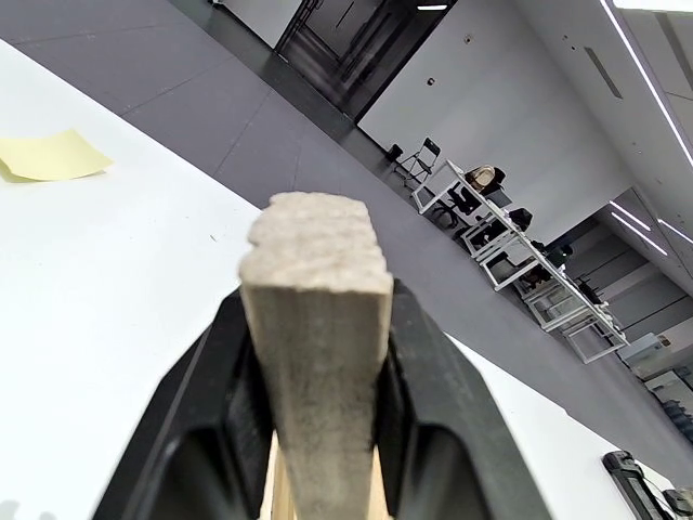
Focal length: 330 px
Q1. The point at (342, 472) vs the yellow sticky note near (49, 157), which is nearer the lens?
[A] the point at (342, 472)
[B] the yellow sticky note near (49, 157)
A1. A

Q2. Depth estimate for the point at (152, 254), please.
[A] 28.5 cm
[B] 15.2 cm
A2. A

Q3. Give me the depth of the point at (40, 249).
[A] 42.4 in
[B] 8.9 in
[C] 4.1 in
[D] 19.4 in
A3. B

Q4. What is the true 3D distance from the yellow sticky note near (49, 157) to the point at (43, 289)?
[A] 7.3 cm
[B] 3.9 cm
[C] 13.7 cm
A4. C

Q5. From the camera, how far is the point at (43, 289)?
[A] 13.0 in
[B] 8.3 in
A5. B

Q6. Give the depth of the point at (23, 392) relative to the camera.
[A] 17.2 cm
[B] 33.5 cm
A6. A

